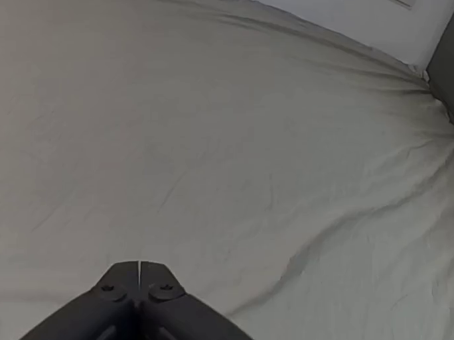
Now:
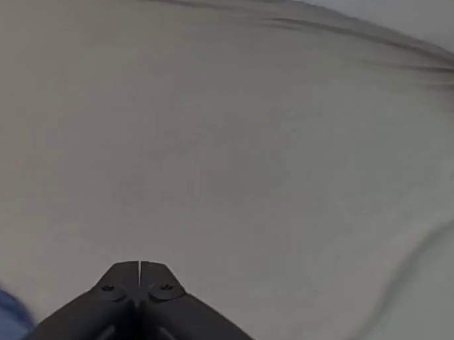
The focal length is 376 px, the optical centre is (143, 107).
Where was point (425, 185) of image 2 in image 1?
[349, 177]
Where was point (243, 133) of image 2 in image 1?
[182, 117]
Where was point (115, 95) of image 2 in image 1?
[68, 76]
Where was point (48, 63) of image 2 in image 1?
[10, 42]
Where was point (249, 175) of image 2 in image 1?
[182, 154]
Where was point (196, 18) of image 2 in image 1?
[153, 10]
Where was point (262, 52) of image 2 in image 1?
[210, 45]
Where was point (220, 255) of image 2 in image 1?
[148, 220]
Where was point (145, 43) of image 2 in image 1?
[101, 30]
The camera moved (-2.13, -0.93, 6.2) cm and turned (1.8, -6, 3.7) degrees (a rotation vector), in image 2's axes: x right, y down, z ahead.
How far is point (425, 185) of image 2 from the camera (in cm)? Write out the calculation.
In image 1: (349, 177)
Lens distortion: too large to triangulate
Estimated depth ~ 49.6 cm
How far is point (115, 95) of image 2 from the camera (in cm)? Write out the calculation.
In image 1: (68, 76)
Lens distortion: small
Corrected for the turn = (68, 76) rotated by (-1.8, 6, -3.7) degrees = (107, 92)
Parallax in x = 107 - 115 = -8 px, too small to triangulate
Estimated depth ~ 63.2 cm
